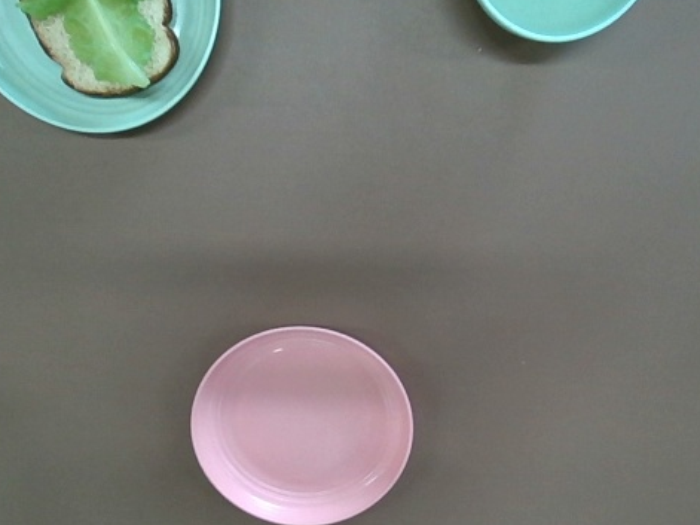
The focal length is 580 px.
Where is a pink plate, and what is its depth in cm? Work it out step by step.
Pixel: (302, 417)
Edges: (192, 426), (412, 426)
Size in pixels = 412 - 192 = 220 px
Actual size ≈ 19.8 cm
Distance from the camera = focal length · actual size / size in pixels = 580 · 19.8 / 220 = 52.2 cm
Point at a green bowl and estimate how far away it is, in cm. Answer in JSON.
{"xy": [556, 8], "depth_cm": 41.9}
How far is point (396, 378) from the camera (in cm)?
49.7
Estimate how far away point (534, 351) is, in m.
0.518
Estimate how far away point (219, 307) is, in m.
0.505
